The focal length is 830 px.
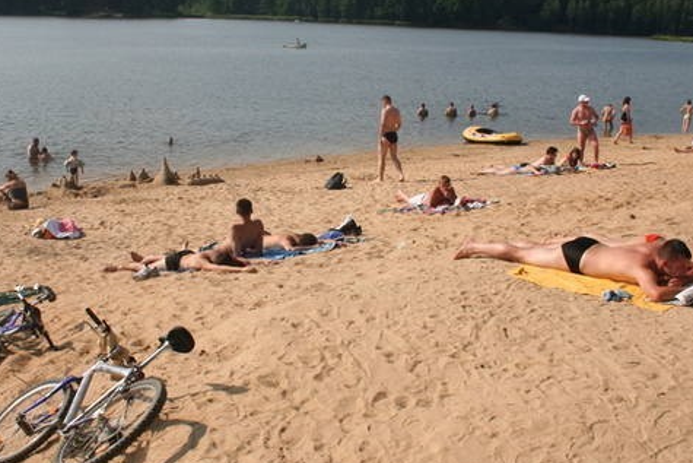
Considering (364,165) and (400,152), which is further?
(400,152)

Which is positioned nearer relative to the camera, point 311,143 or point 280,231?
point 280,231

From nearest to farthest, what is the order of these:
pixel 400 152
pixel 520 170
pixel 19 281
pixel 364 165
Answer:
pixel 19 281 < pixel 520 170 < pixel 364 165 < pixel 400 152

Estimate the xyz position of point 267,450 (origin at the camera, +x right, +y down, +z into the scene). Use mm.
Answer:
(-573, 1582, 6035)

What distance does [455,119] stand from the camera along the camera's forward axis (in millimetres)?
39121

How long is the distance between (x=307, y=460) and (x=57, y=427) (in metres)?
1.97

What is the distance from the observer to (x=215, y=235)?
45.5ft

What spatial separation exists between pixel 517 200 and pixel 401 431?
9.27 meters

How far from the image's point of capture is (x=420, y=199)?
14585mm

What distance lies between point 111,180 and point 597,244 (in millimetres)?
16462

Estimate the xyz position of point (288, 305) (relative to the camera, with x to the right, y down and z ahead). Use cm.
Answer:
(-59, 75, 840)

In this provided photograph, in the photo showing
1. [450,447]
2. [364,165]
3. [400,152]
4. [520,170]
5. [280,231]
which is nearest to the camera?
[450,447]

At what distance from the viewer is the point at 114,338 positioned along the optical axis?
22.2 feet

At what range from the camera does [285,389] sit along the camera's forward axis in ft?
22.4

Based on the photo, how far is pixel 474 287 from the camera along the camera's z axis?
8782 mm

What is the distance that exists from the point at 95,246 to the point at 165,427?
7.62m

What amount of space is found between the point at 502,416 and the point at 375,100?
40318mm

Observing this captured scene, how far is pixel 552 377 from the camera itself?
674 centimetres

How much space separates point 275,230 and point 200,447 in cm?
807

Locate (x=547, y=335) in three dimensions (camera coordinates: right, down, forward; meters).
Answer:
(1.78, 0.92, 7.49)

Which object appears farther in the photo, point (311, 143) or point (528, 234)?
point (311, 143)

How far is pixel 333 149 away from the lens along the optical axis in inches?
1180

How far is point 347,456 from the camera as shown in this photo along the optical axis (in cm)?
597
